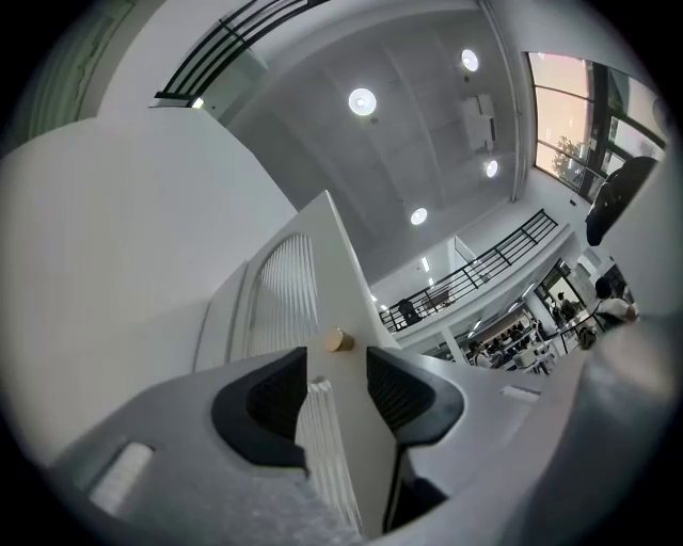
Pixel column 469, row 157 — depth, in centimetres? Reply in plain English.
The distance from the camera to pixel column 469, row 157 is 349.0 cm.
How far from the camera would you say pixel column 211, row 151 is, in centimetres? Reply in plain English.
The camera sees pixel column 211, row 151 at a depth of 87.5 cm.
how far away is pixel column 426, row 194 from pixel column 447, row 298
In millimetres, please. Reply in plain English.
The real-world distance between pixel column 447, row 298 and pixel column 426, row 194 is approximately 3239 mm.
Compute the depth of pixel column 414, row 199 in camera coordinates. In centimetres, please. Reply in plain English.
Seen from the camera, pixel column 414, row 199 lies at a depth of 452.3 cm.
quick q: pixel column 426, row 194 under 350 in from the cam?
yes
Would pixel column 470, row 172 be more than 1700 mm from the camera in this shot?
yes
